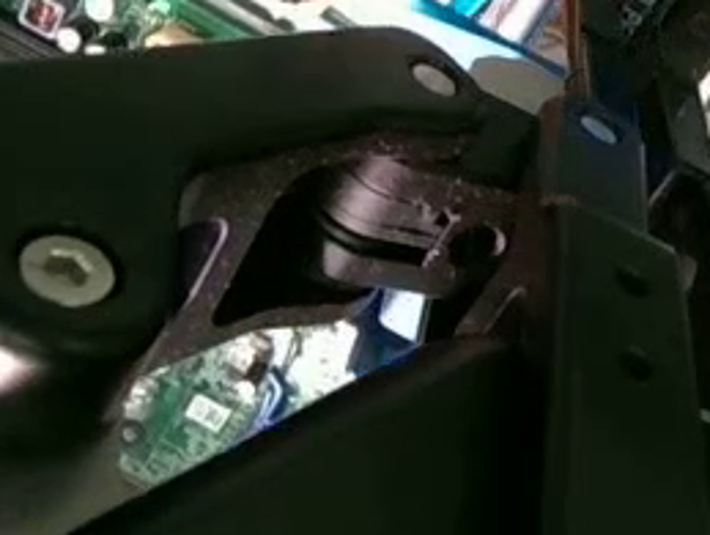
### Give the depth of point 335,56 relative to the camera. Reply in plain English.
From where the picture was taken, point 335,56 is about 10.7 centimeters away.

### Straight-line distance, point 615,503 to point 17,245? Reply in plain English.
Going straight from point 615,503 to point 17,245 covers 4.2 centimeters.

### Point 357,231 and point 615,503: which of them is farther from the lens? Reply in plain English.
Of the pair point 357,231 and point 615,503, the one farther out is point 357,231.

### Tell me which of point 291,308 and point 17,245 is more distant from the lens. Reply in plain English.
Of the two, point 291,308 and point 17,245, the farther is point 291,308.

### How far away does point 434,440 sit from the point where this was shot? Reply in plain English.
The camera is separated from point 434,440 by 8.0 centimeters.

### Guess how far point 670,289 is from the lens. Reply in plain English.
The scene depth at point 670,289 is 9.3 centimeters.

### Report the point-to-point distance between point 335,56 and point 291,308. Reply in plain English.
The distance of point 335,56 from point 291,308 is about 2.6 centimeters.

